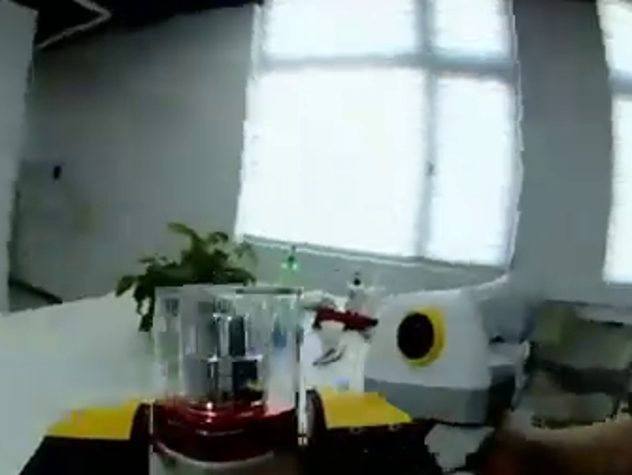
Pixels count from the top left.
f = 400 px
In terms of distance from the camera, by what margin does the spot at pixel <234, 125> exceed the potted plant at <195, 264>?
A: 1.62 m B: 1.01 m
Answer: A
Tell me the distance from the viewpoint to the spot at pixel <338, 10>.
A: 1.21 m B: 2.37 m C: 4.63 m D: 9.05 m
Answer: B
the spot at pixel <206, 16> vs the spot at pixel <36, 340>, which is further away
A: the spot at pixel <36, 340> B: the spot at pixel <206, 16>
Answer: B
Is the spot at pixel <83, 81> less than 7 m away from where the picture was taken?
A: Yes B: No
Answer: A
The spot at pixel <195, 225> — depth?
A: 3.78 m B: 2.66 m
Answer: B
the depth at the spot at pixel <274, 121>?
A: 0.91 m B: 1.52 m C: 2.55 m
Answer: C
